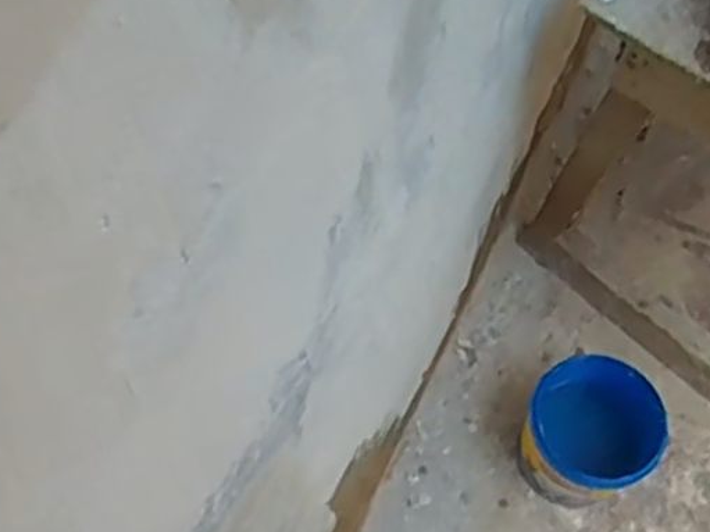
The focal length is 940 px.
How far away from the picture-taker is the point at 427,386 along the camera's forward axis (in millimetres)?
1306

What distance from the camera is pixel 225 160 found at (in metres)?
0.44

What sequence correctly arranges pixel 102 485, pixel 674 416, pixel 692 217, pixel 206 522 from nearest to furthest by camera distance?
pixel 102 485, pixel 206 522, pixel 674 416, pixel 692 217

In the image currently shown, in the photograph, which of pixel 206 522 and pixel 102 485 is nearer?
pixel 102 485

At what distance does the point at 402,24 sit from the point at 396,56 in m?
0.02

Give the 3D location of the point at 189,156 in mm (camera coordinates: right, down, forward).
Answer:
(-70, -47, 404)

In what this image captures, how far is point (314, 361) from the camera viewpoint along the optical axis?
0.70 metres

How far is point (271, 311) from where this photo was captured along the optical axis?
0.58 metres

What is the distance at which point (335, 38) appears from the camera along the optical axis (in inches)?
20.09

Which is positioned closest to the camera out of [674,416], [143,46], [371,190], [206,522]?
[143,46]

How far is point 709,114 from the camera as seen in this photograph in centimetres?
97.8

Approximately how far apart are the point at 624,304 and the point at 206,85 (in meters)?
1.07

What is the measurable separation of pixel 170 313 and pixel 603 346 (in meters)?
1.04

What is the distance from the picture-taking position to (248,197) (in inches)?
18.65

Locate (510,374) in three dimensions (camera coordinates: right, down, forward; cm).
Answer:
(22.5, 15.7, 135.8)

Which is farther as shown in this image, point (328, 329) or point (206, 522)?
point (328, 329)

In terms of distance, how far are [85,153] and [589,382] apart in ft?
3.07

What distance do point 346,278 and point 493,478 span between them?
66.5 cm

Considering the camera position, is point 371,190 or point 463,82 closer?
point 371,190

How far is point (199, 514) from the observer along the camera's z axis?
58.9 centimetres

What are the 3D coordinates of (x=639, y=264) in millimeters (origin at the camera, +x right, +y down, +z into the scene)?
(430, -2, 1418)

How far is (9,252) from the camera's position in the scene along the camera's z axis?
1.018ft

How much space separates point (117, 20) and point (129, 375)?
0.17m
